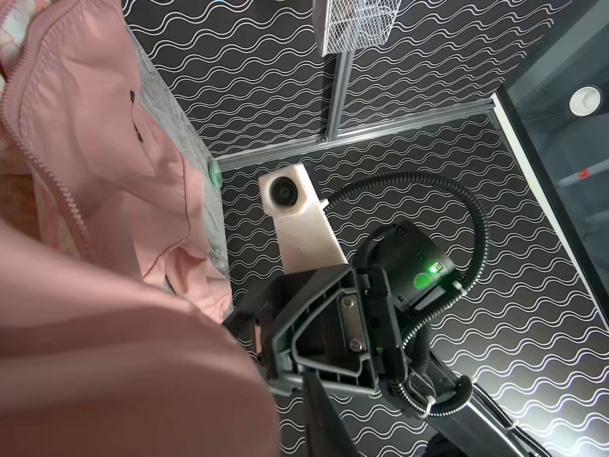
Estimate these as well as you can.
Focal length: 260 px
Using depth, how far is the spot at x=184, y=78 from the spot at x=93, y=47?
roughly 38.3 centimeters
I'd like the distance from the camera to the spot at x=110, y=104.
roughly 21.7 centimeters
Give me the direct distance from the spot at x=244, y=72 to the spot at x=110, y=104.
roughly 42.7 centimeters
